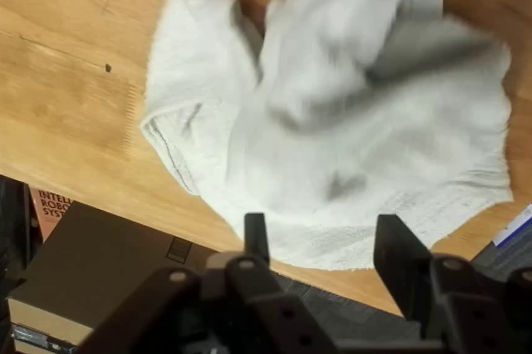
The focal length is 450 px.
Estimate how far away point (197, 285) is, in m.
0.117
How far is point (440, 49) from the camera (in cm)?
24.3
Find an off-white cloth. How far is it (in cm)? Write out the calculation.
Pixel: (300, 158)
Opposite edges: (144, 114), (510, 111)
Size in the image = √((510 - 144)² + (114 - 111)²) = 366 px
Actual size ≈ 21.5 cm
Depth = focal length × actual size / size in the image = 450 × 21.5 / 366 = 26.4 cm
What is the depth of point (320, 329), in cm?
9.2
